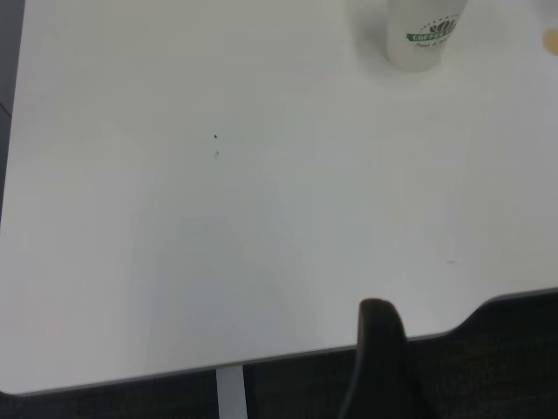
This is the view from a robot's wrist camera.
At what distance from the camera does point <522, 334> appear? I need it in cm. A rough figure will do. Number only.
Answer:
138
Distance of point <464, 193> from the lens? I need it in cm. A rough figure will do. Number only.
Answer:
52
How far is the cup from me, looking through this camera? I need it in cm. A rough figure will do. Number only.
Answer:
53
